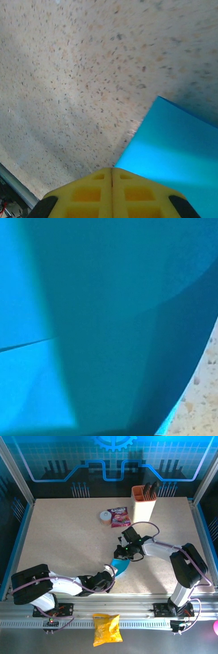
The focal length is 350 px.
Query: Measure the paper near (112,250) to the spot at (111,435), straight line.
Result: 58 millimetres
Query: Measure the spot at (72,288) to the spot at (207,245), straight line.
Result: 48 millimetres
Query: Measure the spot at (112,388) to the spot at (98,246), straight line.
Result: 46 millimetres
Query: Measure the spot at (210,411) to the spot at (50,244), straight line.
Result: 72 millimetres
